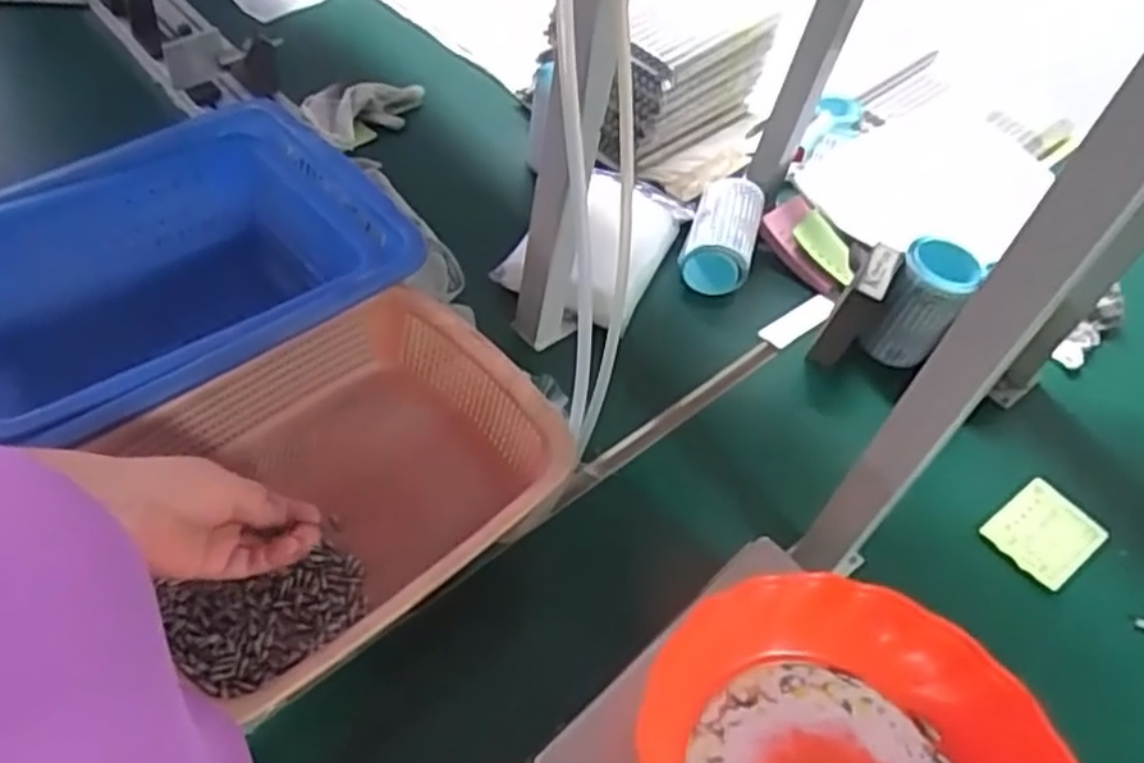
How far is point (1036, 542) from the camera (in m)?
0.674
